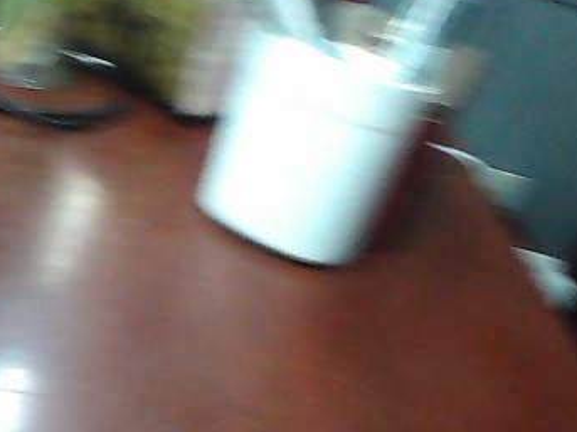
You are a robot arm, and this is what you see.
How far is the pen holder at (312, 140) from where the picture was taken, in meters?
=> 0.362 m.
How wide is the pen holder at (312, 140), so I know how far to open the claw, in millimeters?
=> 90 mm.
